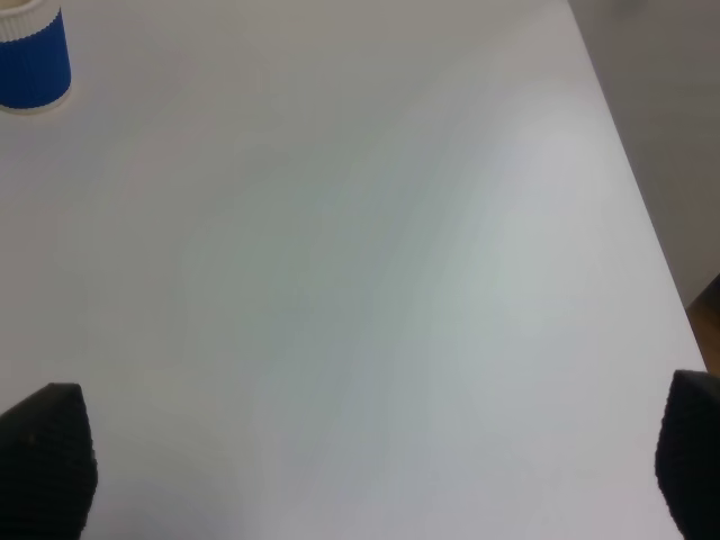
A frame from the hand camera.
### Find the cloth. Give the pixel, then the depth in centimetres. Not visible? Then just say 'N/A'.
N/A

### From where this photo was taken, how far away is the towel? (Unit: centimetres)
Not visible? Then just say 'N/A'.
N/A

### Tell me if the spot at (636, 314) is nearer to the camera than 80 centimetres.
Yes.

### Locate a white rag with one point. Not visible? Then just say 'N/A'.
N/A

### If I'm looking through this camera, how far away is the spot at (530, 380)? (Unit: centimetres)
Close to 37.1 centimetres.

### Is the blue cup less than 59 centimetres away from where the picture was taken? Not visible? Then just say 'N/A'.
Yes.

